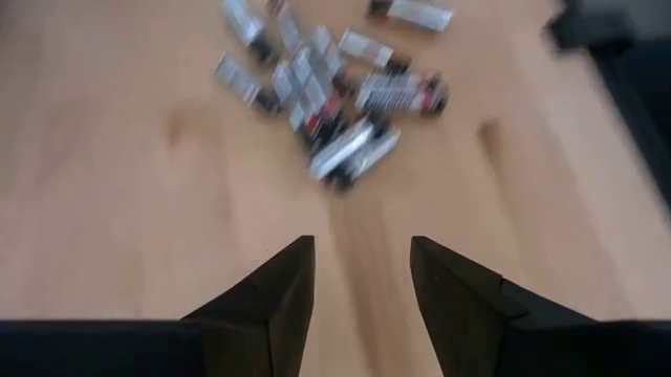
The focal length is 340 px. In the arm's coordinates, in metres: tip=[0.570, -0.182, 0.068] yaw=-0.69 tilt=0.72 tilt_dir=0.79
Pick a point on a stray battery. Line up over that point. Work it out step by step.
Stray battery: at (234, 76)
Going straight down, the gripper lands at: (349, 275)
Offset right in the picture ~ -0.066 m
Offset up in the picture ~ 0.111 m
Picture right, in the arm's axes = (cos(yaw), sin(yaw)) = (cos(-0.69), sin(-0.69)) = (0.771, -0.637)
Picture up, in the arm's axes = (-sin(yaw), cos(yaw)) = (0.637, 0.771)
Move = offset right * picture right + offset up * picture up = -0.066 * (0.771, -0.637) + 0.111 * (0.637, 0.771) = (0.020, 0.128) m
Goal = tip + move = (0.570, -0.182) + (0.020, 0.128) = (0.590, -0.054) m
Distance to move = sqrt(0.020**2 + 0.128**2) = 0.130 m
Lined up before the move (within 0.02 m)? 0.130 >= 0.02, so no
